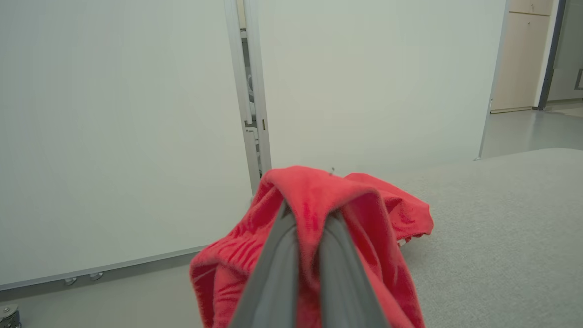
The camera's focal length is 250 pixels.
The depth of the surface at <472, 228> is 38.7 centimetres.
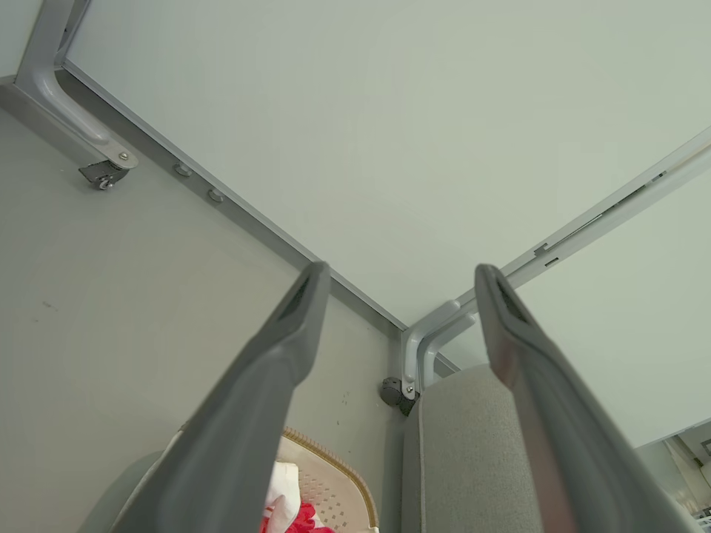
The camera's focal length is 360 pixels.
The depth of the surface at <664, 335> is 90.9 centimetres.
